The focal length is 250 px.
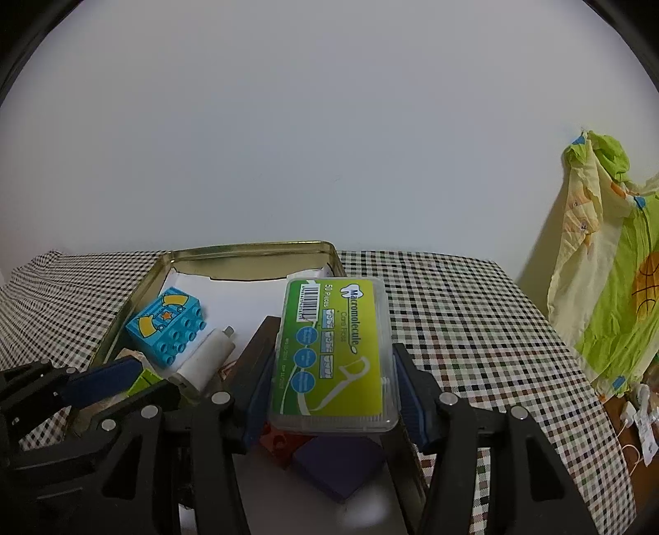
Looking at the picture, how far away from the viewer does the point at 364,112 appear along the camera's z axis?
0.27 meters

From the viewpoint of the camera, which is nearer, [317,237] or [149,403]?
[149,403]

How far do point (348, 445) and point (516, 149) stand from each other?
433mm

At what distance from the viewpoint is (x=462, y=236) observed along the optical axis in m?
0.37

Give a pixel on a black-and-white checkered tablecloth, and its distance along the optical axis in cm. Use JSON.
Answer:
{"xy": [461, 321], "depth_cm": 25.0}

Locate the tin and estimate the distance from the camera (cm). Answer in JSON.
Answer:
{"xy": [246, 249], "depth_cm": 26.5}

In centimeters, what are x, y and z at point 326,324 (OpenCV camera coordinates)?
(-0.3, 2.0, 11.6)

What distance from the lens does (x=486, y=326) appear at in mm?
242

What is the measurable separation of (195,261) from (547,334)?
1.423ft

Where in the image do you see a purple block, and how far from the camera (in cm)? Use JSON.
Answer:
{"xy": [339, 465], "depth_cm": 10.7}

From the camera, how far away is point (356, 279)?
0.441ft

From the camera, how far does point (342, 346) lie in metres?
0.11

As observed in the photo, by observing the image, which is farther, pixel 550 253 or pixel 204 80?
pixel 550 253

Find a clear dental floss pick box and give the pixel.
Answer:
(335,356)

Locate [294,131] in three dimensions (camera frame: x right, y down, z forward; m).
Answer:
(-0.049, -0.190, 0.281)

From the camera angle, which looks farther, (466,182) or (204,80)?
(466,182)

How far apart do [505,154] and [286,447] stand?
438mm

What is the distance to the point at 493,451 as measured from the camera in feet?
0.20

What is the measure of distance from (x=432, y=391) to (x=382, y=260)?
11.07 inches

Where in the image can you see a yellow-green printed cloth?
[609,268]

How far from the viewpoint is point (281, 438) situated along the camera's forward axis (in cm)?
11.6

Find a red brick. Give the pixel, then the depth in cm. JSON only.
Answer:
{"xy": [284, 444], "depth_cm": 11.4}

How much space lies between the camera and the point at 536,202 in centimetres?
32.1
